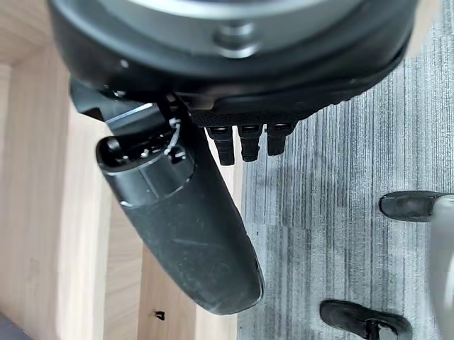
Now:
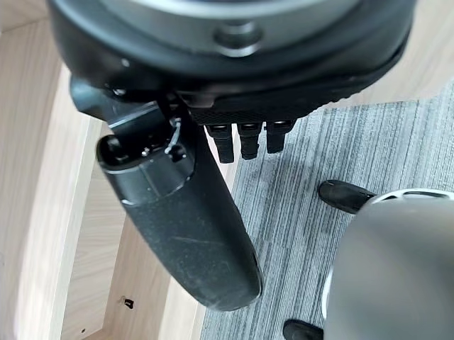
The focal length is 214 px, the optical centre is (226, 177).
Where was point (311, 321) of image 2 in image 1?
[346, 299]
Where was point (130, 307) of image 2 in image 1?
[162, 318]
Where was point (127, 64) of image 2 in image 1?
on the gripper
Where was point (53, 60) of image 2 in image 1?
[64, 79]
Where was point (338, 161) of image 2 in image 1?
[339, 135]
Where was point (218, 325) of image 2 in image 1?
[253, 322]
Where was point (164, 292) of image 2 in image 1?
hidden
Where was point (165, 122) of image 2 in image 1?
on the gripper
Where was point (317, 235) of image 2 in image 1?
[334, 210]
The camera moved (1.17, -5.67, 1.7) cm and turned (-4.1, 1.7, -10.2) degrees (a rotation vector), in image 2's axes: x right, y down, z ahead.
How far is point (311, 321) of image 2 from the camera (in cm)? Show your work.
Match in image 1: (346, 299)
Lens distortion: small
Corrected for the turn = (346, 299) rotated by (4.1, -1.7, 10.2) degrees = (313, 295)
Parallax in y = 295 - 321 = -26 px
Pixels from centre = 295 - 177 = 118 px
Depth = (focal length * move down - pixels from centre * move ahead) / parallax = (214 * (-5.67) - 118 * 1.7) / (-26) = (-1213.38 - 200.6) / (-26) = -1413.98 / (-26) = 54.4 cm
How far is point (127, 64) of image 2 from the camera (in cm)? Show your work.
Match in image 1: it moves with the camera, so can't triangulate
Depth: about 4.6 cm
